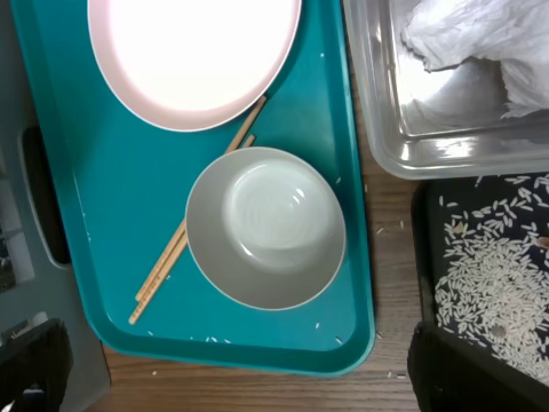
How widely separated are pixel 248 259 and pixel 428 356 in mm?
231

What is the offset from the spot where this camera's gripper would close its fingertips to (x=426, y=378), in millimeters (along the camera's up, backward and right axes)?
(-6, 3, 45)

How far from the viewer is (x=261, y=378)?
0.352 m

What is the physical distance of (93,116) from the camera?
347mm

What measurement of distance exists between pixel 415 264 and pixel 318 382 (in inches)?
5.49

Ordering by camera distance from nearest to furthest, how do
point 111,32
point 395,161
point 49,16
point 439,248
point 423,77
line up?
point 395,161 → point 423,77 → point 439,248 → point 111,32 → point 49,16

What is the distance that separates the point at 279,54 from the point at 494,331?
24.7 centimetres

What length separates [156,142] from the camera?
330 millimetres

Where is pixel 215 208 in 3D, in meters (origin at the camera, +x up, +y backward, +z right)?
(-0.002, -0.298, -0.048)

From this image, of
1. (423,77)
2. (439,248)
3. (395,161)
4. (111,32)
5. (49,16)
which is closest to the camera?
(395,161)

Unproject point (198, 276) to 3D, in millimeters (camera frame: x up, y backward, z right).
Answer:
(-66, -346, -72)

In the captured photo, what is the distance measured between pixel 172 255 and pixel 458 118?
10.07 inches

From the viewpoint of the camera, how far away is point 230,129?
0.303 m

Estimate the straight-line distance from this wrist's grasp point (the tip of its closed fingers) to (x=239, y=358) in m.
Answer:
0.267

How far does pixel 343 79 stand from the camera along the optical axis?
0.850 feet

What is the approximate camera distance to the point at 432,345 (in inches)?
3.48

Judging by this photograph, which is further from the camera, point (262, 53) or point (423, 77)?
point (262, 53)

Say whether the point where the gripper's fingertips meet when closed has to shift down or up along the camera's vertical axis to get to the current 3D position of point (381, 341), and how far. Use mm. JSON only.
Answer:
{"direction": "down", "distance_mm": 73}

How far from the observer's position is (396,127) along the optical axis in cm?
26.0

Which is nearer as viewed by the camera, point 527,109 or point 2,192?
point 527,109

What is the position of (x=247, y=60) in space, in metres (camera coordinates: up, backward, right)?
(0.112, -0.283, -0.021)

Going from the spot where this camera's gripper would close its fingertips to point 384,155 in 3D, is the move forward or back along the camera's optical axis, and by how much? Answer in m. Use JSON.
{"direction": "forward", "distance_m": 0.081}

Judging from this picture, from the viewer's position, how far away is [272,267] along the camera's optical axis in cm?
31.0

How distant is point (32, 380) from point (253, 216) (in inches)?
9.42

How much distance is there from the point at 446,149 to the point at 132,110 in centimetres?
24.3

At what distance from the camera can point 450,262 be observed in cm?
27.3

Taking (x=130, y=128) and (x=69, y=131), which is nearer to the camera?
(x=130, y=128)
